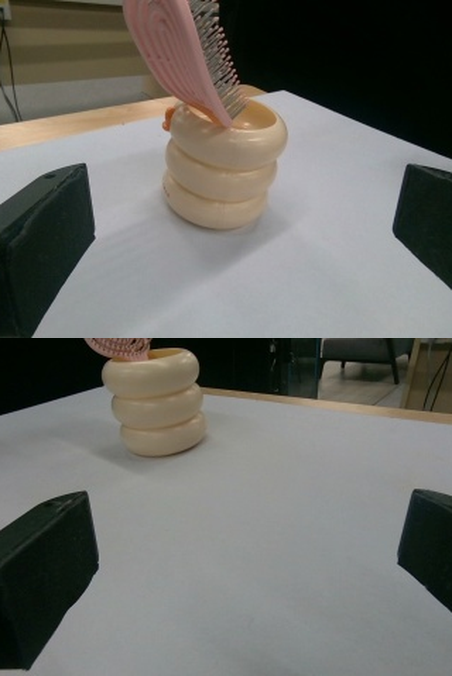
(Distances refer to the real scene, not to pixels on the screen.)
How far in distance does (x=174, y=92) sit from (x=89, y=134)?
0.633 feet

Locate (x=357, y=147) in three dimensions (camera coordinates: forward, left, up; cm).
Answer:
(49.1, -20.6, 3.4)

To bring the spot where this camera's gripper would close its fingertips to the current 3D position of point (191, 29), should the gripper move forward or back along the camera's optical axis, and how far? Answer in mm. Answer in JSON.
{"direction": "forward", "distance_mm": 46}

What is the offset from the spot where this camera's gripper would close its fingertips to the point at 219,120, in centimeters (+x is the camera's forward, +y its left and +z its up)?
(10.8, 0.9, 3.7)

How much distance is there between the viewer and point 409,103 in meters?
0.831

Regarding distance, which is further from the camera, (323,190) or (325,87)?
(325,87)

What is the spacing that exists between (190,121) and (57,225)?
17.3cm

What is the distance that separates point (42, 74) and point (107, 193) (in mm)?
1353

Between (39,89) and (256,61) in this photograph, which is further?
(39,89)

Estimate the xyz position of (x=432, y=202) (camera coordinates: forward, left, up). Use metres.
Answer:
(0.085, -0.055, -0.009)

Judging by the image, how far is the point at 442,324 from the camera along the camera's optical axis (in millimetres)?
243

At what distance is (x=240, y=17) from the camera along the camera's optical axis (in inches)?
55.00

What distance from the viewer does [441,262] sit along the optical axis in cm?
8.3

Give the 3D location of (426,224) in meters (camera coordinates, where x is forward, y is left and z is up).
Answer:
(0.087, -0.055, -0.015)

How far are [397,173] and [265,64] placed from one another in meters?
0.978

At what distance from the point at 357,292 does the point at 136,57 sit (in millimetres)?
1652

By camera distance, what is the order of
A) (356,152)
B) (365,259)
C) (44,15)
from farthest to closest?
(44,15) → (356,152) → (365,259)

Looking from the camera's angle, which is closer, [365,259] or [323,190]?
[365,259]

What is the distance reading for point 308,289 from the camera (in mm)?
246

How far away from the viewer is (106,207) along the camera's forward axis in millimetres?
278

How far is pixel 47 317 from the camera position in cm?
18.8

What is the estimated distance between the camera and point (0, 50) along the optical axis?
119.1 centimetres

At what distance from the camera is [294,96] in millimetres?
647

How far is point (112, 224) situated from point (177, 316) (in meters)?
0.101

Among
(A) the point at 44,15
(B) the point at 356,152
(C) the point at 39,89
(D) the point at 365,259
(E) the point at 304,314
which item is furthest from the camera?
(C) the point at 39,89

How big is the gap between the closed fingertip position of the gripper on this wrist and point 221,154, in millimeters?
120

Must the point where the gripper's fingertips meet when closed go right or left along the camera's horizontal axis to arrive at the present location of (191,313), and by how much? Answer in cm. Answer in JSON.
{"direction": "left", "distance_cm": 2.8}
